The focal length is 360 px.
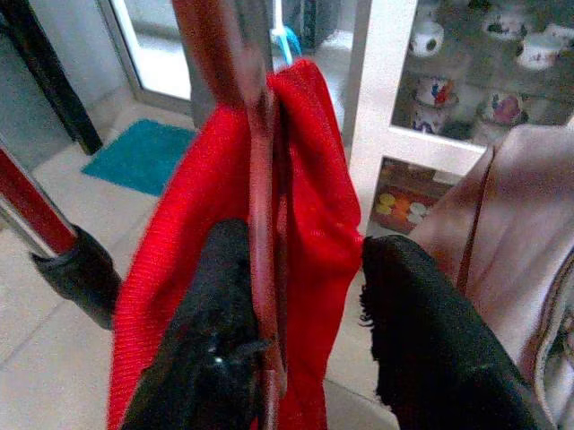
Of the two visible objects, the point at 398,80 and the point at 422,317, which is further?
the point at 398,80

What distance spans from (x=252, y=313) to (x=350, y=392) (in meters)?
0.80

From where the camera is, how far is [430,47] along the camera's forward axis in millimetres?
527

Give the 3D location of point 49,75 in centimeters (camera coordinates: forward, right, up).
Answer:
(111.1, -72.6, 41.4)

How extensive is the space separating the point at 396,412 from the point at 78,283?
17.6 cm

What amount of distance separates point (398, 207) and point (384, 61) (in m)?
0.32

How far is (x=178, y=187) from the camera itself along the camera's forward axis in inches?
3.42

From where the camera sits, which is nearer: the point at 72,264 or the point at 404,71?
the point at 72,264

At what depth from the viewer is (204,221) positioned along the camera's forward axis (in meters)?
0.09

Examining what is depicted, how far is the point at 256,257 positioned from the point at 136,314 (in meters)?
0.03

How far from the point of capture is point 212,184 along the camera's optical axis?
0.291ft

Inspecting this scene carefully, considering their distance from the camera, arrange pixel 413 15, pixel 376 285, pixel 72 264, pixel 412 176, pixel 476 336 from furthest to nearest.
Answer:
pixel 412 176, pixel 413 15, pixel 72 264, pixel 376 285, pixel 476 336

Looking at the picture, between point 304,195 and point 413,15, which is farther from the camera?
point 413,15

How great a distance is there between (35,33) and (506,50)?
1.18 meters

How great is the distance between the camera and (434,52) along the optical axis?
0.53 m

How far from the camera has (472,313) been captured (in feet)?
0.21

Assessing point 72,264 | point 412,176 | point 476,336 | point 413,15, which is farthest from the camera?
point 412,176

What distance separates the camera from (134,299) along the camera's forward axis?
3.12 inches

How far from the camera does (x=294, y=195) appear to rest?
0.11 meters

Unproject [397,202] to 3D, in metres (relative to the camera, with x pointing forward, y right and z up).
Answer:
(0.735, 0.226, 0.015)

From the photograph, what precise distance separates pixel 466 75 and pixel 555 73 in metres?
0.12

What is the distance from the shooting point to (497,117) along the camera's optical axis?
57.3 cm

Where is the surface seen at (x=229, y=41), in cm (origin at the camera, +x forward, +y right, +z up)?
(7.5, -1.2, 3.5)
